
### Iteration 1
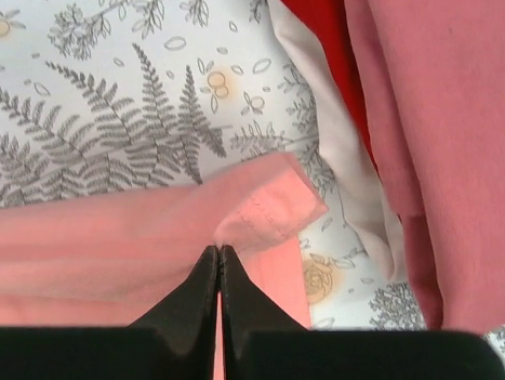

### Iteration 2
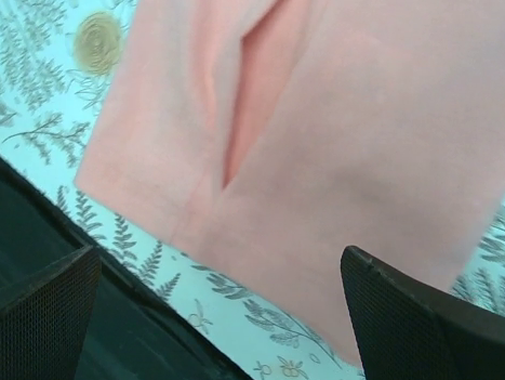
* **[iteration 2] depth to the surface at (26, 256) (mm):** 313
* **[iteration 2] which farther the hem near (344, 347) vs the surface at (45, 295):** hem near (344, 347)
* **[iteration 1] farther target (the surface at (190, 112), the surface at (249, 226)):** surface at (190, 112)
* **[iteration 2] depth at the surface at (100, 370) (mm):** 292
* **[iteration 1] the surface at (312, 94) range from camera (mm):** 228
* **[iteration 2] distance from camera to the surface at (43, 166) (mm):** 298
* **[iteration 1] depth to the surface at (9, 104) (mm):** 199
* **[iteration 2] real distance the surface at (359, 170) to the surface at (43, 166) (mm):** 220
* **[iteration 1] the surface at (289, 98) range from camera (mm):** 226
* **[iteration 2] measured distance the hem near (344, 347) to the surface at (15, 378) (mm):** 178
